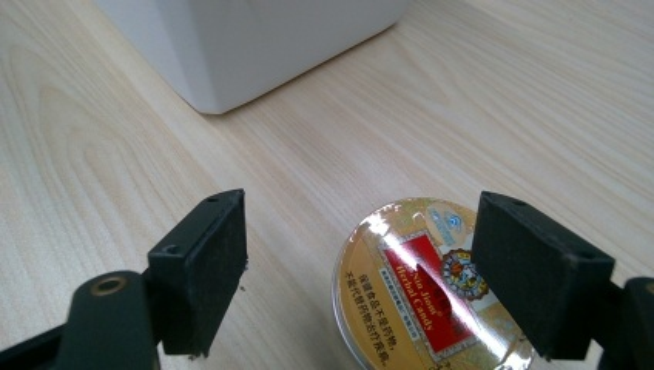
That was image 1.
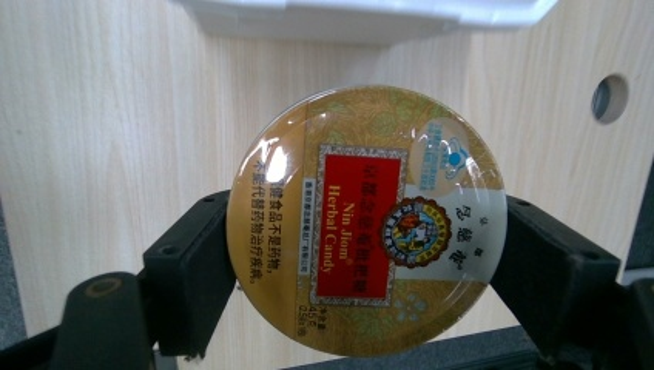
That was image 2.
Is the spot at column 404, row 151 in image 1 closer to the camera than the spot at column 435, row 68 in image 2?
yes
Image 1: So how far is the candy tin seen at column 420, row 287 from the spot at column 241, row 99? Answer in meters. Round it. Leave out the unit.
0.13
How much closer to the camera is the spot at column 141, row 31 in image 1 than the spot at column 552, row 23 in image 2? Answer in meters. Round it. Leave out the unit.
0.14
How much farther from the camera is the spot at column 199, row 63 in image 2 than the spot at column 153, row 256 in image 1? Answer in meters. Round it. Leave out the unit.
0.17
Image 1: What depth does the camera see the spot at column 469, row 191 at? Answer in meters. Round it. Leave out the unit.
0.17
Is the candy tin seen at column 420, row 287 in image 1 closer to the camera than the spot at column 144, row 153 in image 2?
yes
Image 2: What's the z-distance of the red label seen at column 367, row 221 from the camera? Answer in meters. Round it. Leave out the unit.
0.08
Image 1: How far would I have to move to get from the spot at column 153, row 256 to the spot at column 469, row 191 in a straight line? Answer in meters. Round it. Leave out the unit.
0.15
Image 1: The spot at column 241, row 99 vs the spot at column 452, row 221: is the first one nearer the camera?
no
